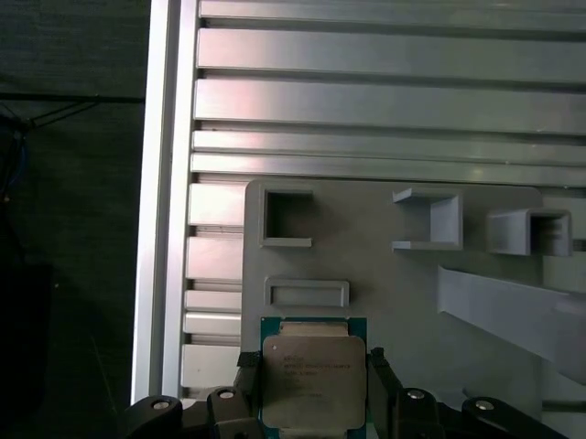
The spot at [87, 358] or the spot at [309, 153]: which one is nearer the camera? Answer in JSON. -> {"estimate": "spot at [309, 153]"}
Need depth of the spot at [565, 403] from the camera. [cm] Answer in JSON. -> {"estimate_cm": 26.6}
please estimate depth for the cpu seen at [313, 379]
[cm] Answer in JSON. -> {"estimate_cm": 14.8}
From the camera, how far is the spot at [47, 341]? [cm] Answer in JSON. -> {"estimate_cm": 110.9}
Find which of the spot at [224, 422] and the spot at [76, 319] lies farther from the camera. Answer in JSON. -> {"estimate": "spot at [76, 319]"}
